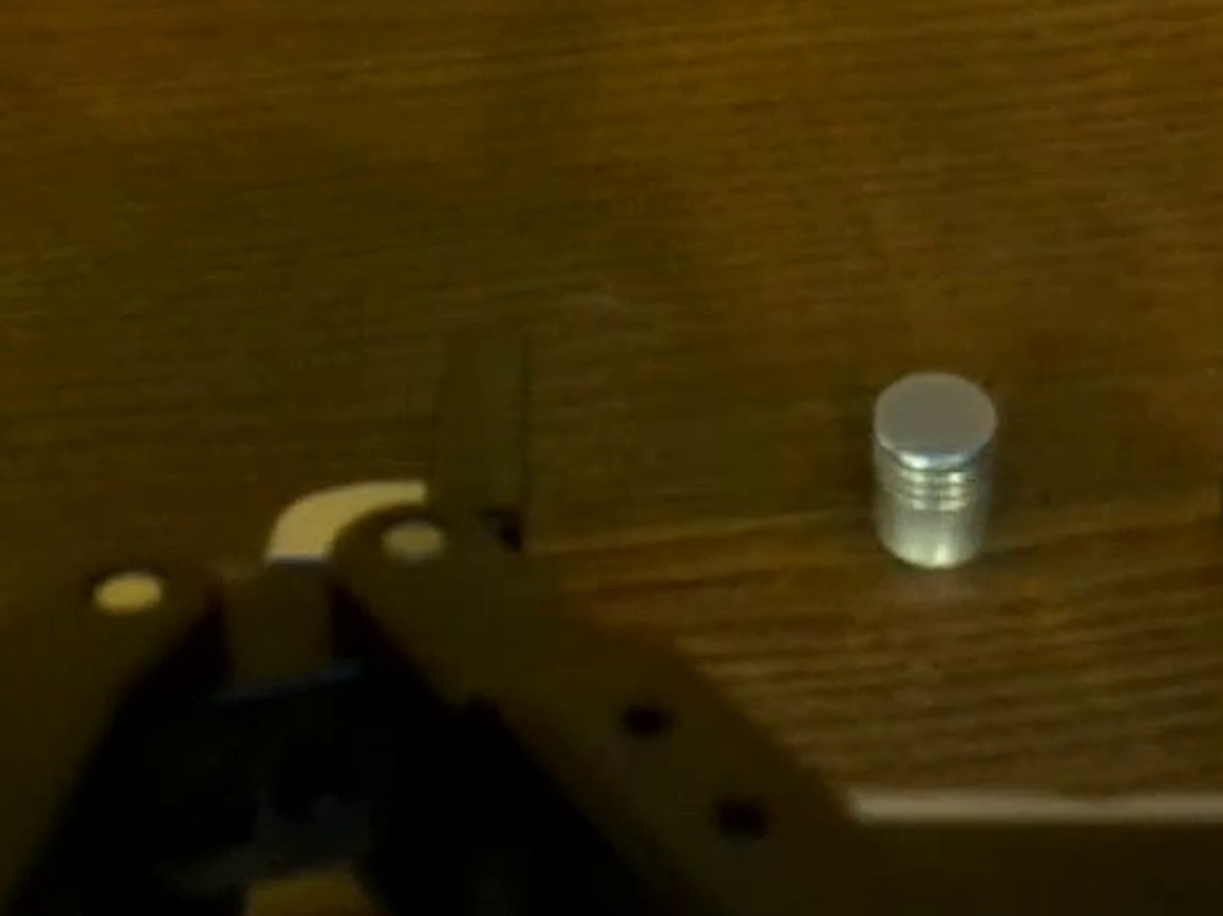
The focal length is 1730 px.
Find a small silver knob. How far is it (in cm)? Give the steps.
Position in the image: (933, 470)
Endpoints: (934, 374), (934, 567)
Apparent size = 567 − 374 = 193 px
Physical size ≈ 2.0 cm
Distance from the camera = focal length × physical size / apparent size = 1730 × 2.0 / 193 = 17.9 cm
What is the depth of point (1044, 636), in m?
0.170
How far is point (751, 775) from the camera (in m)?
0.090
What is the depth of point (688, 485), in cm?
18.8
